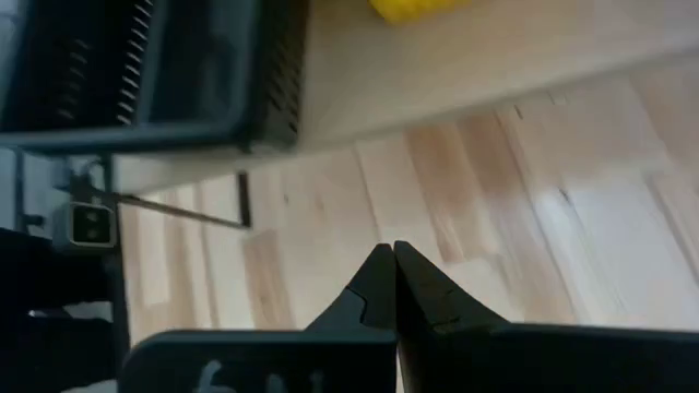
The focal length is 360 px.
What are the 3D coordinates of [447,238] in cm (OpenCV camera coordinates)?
(7.9, 3.2, 28.8)

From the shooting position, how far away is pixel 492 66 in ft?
0.503

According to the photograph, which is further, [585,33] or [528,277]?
[528,277]

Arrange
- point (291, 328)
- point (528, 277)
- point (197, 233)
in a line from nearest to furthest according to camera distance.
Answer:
point (528, 277) < point (291, 328) < point (197, 233)

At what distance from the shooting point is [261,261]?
331 millimetres

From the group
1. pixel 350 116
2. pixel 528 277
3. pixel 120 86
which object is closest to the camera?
pixel 350 116

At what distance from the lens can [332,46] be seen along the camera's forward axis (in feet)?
0.586

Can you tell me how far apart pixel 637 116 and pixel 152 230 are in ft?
1.484

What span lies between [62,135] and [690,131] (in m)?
0.388

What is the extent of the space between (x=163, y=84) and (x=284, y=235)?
169mm

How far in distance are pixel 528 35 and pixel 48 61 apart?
223mm

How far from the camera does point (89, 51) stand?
184 mm

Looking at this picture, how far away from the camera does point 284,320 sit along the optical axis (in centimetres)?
31.4

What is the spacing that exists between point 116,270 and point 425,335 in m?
0.416

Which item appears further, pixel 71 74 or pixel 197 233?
pixel 197 233

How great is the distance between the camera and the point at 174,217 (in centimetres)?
36.8

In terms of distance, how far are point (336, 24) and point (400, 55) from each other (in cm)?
3.9

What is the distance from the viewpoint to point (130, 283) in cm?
37.0

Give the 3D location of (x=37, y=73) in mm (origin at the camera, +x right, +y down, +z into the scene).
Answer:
(-147, -59, 164)

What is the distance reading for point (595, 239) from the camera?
0.259 m

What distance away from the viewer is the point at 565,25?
0.484 ft

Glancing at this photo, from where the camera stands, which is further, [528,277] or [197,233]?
[197,233]

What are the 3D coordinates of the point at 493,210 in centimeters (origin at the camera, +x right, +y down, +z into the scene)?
(11.5, 0.9, 28.3)
